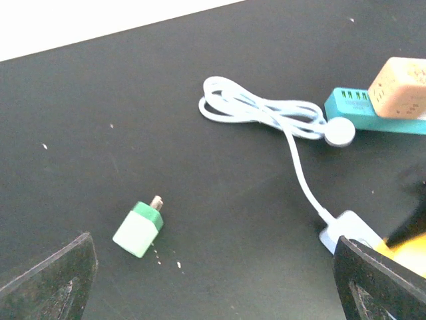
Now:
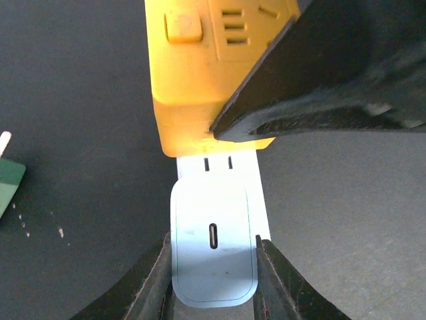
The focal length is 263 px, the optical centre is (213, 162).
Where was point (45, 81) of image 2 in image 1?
[176, 173]
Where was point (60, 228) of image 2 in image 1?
[178, 262]
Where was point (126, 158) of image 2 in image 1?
[220, 226]
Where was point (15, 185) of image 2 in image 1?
[157, 231]
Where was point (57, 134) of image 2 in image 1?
[181, 205]
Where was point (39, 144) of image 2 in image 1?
[170, 209]
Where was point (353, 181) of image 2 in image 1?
hidden
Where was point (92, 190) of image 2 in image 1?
[199, 242]
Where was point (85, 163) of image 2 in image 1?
[196, 225]
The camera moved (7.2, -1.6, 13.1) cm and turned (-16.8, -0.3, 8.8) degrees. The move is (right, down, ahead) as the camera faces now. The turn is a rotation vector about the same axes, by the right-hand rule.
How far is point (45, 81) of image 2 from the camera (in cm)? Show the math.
Match in image 1: (176, 173)
Lens distortion: small
Corrected for the turn = (176, 173) rotated by (16.8, 0.3, -8.8) degrees = (173, 100)
Disparity in x = 173 - 45 = 128 px
Pixels from centre = 173 - 213 = -40 px
Depth = (focal length · move right - pixels from centre · move ahead) / disparity = (263 · 7.2 - (-40) · 13.1) / 128 = (1893.6 - (-524)) / 128 = 2417.6 / 128 = 18.9 cm
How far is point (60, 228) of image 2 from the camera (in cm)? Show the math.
Match in image 1: (178, 262)
Lens distortion: small
Corrected for the turn = (178, 262) rotated by (16.8, 0.3, -8.8) degrees = (191, 184)
Disparity in x = 191 - 60 = 131 px
Pixels from centre = 191 - 213 = -22 px
Depth = (focal length · move right - pixels from centre · move ahead) / disparity = (263 · 7.2 - (-22) · 13.1) / 131 = (1893.6 - (-288.2)) / 131 = 2181.8 / 131 = 16.7 cm
